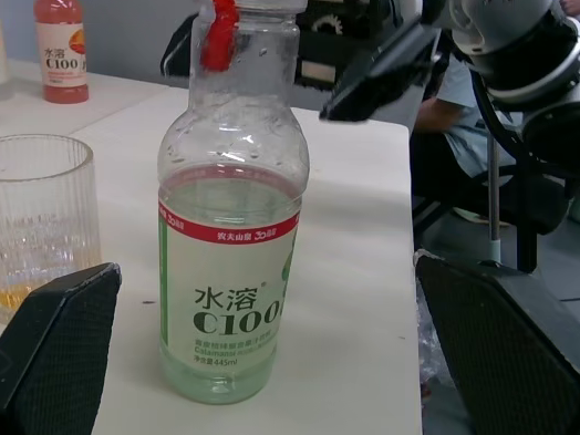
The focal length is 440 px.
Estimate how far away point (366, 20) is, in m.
0.200
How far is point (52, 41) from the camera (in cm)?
58.1
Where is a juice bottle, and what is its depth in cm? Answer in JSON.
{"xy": [57, 7], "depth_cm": 57.0}
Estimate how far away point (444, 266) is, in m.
0.089
